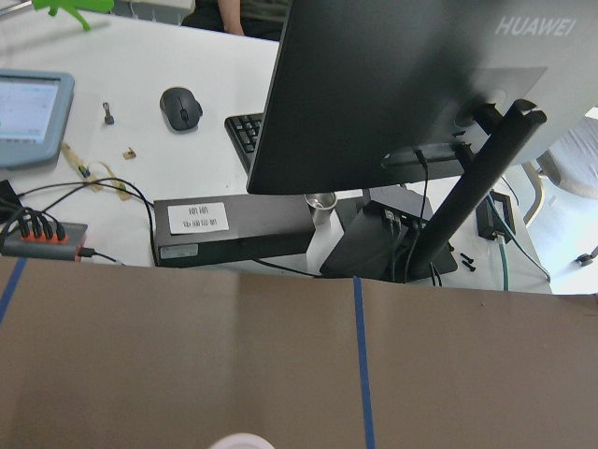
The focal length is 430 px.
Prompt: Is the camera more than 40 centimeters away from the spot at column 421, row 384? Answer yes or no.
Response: Yes.

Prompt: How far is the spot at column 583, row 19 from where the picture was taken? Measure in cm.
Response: Approx. 45.5 centimeters.

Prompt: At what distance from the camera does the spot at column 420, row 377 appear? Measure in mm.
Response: Approx. 509 millimeters.

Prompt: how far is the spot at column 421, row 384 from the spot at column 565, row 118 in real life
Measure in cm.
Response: Approx. 45.0 centimeters.

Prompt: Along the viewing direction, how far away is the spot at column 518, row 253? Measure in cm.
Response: Approx. 79.8 centimeters.

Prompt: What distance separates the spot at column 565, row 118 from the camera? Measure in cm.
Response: Approx. 64.3 centimeters.

